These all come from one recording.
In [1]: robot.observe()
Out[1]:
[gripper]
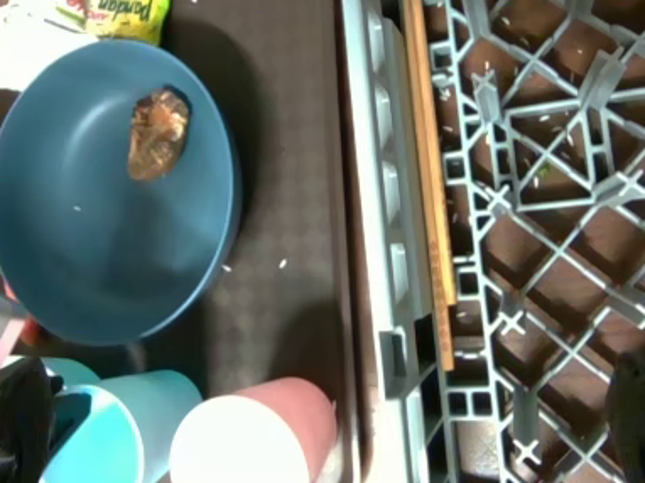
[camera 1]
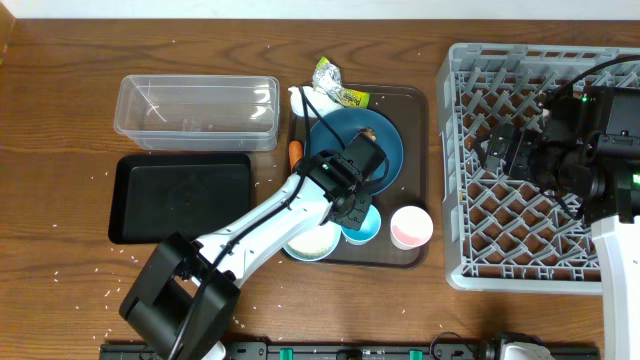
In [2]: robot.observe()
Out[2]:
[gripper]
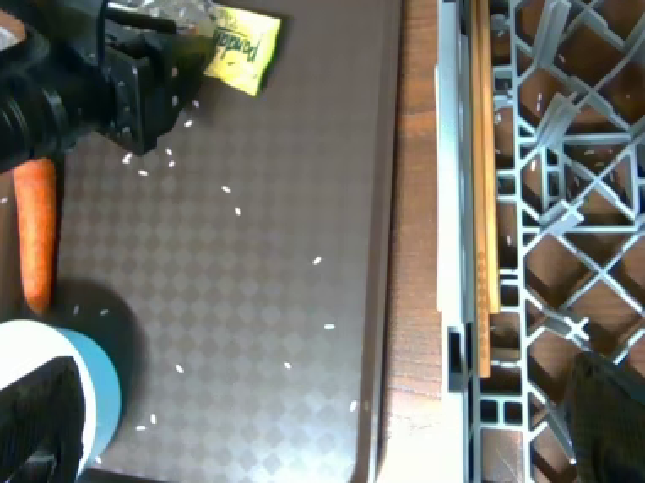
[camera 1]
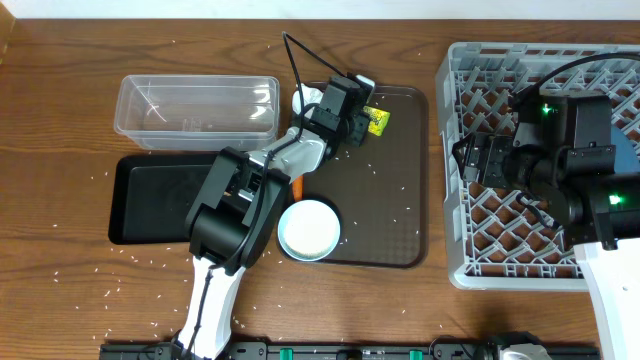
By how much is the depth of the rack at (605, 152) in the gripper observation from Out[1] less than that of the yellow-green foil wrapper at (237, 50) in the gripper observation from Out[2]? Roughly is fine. 109 mm
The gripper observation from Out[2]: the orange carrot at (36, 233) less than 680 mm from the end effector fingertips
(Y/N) Y
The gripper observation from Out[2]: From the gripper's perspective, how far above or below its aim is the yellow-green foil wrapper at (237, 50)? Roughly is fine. up: 5 mm
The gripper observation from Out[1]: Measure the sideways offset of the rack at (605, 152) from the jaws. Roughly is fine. right: 147 mm
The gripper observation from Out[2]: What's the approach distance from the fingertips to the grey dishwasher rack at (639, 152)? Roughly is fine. ~233 mm
